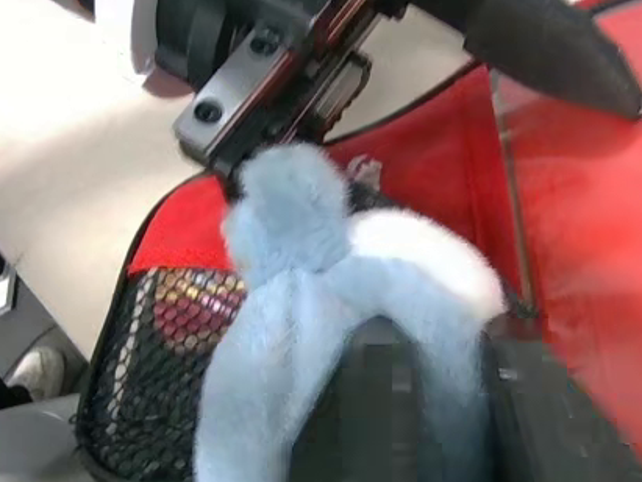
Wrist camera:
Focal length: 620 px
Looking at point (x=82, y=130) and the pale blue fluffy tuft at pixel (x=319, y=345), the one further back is point (x=82, y=130).
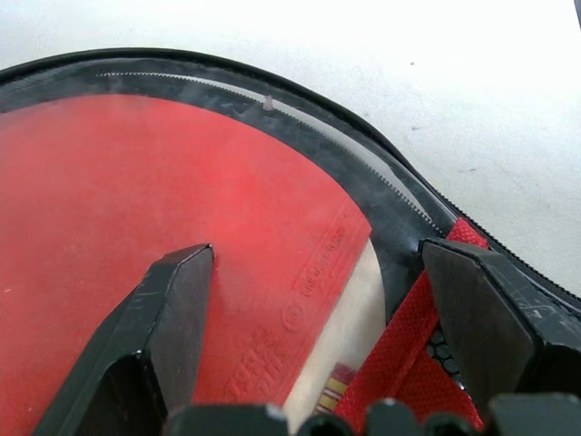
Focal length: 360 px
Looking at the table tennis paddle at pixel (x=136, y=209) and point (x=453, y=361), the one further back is the table tennis paddle at pixel (x=136, y=209).
